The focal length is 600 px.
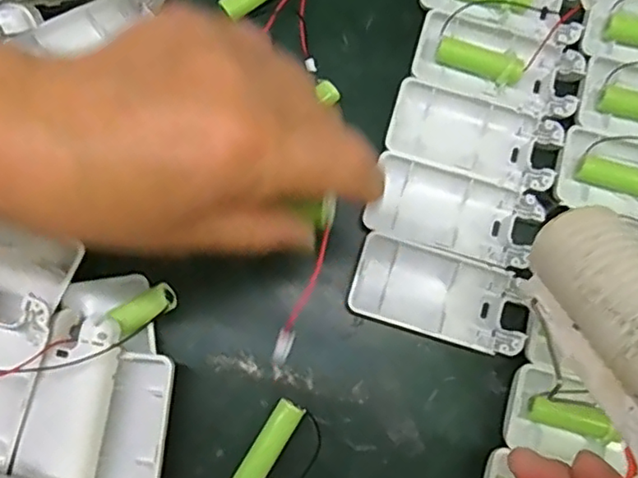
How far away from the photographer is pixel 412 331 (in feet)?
1.060

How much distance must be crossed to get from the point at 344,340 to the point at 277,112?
0.171 m

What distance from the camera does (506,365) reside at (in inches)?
12.87

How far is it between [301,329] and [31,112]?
7.26 inches

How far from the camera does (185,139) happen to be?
183mm

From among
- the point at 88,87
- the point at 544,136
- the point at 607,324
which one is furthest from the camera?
the point at 544,136

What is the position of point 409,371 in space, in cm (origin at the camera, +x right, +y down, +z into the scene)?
(4.9, 7.2, 32.9)

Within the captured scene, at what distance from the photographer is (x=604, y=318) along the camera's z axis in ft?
0.702

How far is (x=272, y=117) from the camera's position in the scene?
190mm

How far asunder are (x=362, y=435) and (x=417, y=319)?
6.8cm

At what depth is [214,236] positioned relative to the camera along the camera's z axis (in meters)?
0.219

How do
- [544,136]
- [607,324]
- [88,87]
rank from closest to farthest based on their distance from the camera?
[88,87] < [607,324] < [544,136]

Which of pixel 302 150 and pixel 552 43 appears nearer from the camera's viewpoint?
pixel 302 150

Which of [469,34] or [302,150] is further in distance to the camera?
[469,34]

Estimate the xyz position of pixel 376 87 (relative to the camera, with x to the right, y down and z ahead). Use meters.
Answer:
(0.033, -0.087, 0.346)

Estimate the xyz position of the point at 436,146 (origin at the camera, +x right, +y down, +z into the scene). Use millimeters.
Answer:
(68, -54, 351)

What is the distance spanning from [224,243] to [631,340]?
14.6 centimetres

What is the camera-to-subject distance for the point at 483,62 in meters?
0.349

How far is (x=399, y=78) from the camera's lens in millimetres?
342

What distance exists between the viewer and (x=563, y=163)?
0.339 m

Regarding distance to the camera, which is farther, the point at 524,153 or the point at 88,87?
the point at 524,153

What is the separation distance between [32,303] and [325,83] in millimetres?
192

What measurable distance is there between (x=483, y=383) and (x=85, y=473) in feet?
0.674
